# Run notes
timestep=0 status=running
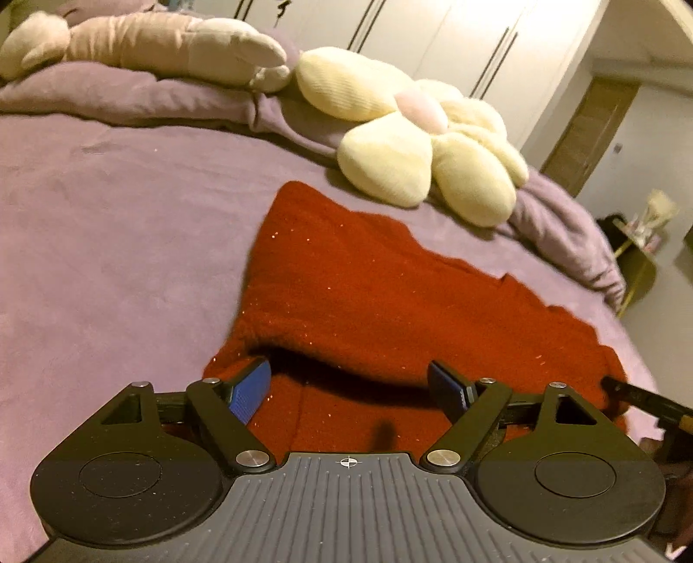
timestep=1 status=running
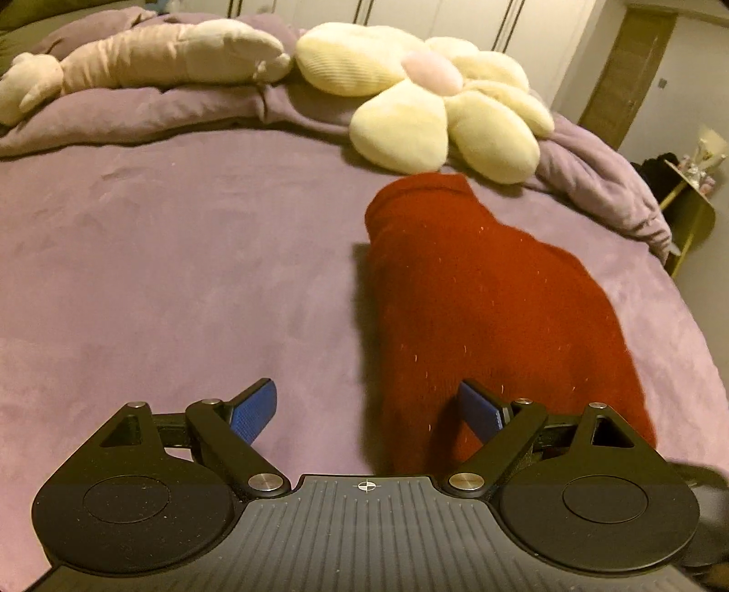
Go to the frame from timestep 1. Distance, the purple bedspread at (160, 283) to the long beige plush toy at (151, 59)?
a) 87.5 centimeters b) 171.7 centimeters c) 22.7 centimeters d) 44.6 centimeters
d)
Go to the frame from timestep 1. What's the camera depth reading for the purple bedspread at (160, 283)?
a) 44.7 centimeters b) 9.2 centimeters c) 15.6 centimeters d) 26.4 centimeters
d)
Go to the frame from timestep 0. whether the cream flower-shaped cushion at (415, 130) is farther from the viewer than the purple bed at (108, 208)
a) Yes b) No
a)
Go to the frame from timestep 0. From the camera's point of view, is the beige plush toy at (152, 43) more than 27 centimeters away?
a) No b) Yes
b)
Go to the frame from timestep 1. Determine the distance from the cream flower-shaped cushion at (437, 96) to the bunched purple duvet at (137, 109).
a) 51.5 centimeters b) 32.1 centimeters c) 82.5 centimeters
a)
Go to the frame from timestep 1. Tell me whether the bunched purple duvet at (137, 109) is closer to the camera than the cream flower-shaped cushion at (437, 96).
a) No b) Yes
b)
